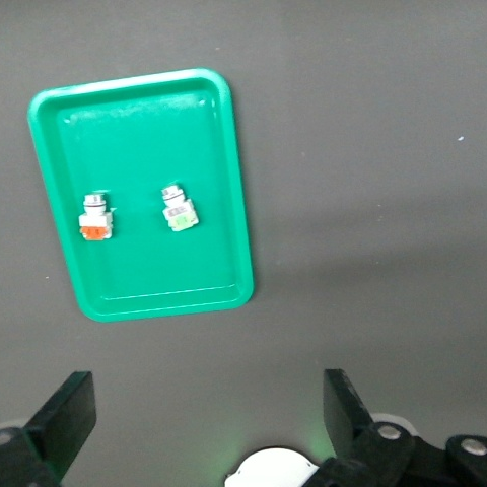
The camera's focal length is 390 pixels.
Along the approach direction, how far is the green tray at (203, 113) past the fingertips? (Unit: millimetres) 379
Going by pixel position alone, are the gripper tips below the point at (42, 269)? yes
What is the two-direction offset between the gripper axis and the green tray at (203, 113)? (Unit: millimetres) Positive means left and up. [+33, +209]
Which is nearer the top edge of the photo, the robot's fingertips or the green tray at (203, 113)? the green tray at (203, 113)
